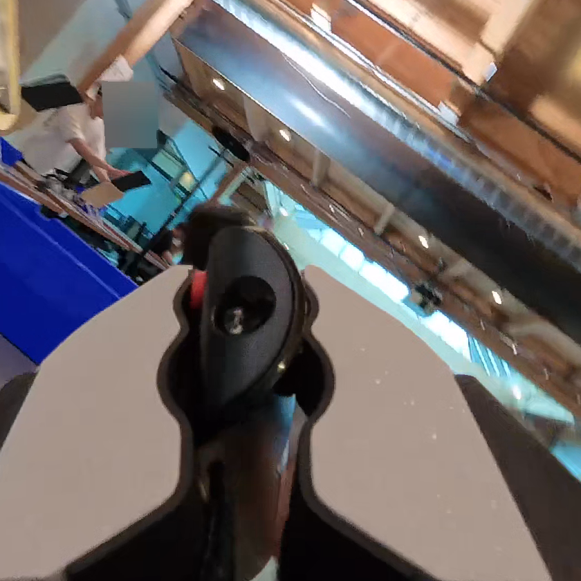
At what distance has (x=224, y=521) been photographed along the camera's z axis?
92 millimetres

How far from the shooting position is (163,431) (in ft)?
0.258

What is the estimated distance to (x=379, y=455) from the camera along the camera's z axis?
0.077 m

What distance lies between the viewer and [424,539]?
67mm

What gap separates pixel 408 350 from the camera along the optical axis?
0.325ft

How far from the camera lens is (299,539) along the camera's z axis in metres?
0.075

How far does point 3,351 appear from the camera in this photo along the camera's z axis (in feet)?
1.579

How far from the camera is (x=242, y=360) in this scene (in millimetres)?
93
